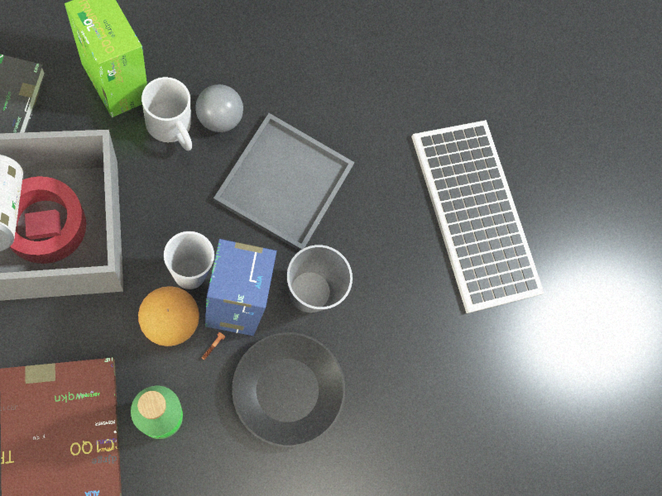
<question>How far is the surface at (x=317, y=172) from me, looking through this camera?</question>
<answer>1209 millimeters</answer>
<question>what is distance of the ball @ (x=219, y=108) to the camera</question>
<answer>1140 millimeters</answer>
<question>how far the box @ (x=108, y=53) from the ball @ (x=219, y=108)</question>
<answer>181 millimeters</answer>
<question>Camera-to-block @ (x=42, y=224) range?</question>
<answer>1054 millimeters</answer>
<question>From the camera, how far is the box @ (x=108, y=53)?</question>
<answer>1029 millimeters</answer>
<question>distance the surface at (x=335, y=403) and the block @ (x=42, y=224)</question>
<answer>478 millimeters</answer>
